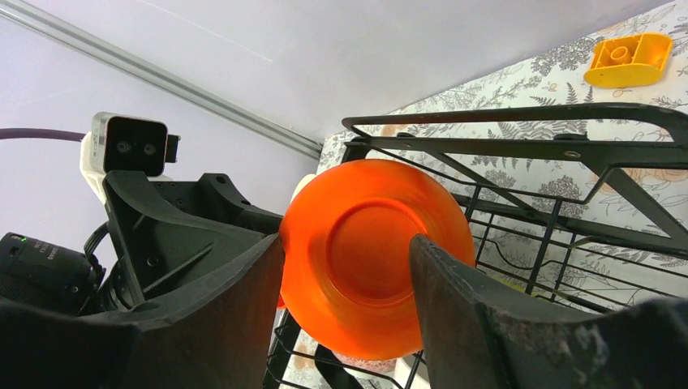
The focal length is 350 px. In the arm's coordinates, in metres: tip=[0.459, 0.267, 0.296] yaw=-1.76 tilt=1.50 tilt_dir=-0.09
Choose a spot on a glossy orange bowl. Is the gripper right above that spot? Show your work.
Glossy orange bowl: at (373, 202)
Where the gripper would land: (378, 252)
Error right in the picture ≈ 0.005 m
Error up in the picture ≈ 0.023 m
Picture right, in the arm's axes = (cos(yaw), sin(yaw)) = (cos(-1.76), sin(-1.76)) = (-0.188, -0.982)
Picture up, in the arm's axes = (-sin(yaw), cos(yaw)) = (0.982, -0.188)
Move = error right × picture right + error up × picture up = 0.005 × (-0.188, -0.982) + 0.023 × (0.982, -0.188) = (0.022, -0.009) m
New position = tip + move = (0.459, 0.267) + (0.022, -0.009) = (0.481, 0.258) m
Length of the move = √(0.022² + (-0.009)²) = 0.024 m
Lined up (within 0.02 m)? 0.024 ≥ 0.02, so no
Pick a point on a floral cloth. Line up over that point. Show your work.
Floral cloth: at (540, 81)
Where the gripper would land: (378, 252)
Error right in the picture ≈ 0.032 m
Error up in the picture ≈ 0.295 m
Picture right, in the arm's axes = (cos(yaw), sin(yaw)) = (cos(-1.76), sin(-1.76)) = (-0.188, -0.982)
Picture up, in the arm's axes = (-sin(yaw), cos(yaw)) = (0.982, -0.188)
Move = error right × picture right + error up × picture up = 0.032 × (-0.188, -0.982) + 0.295 × (0.982, -0.188) = (0.284, -0.087) m
New position = tip + move = (0.459, 0.267) + (0.284, -0.087) = (0.743, 0.180) m
Length of the move = √(0.284² + (-0.087)²) = 0.297 m
Lined up before the move (within 0.02 m)? 0.297 ≥ 0.02, so no
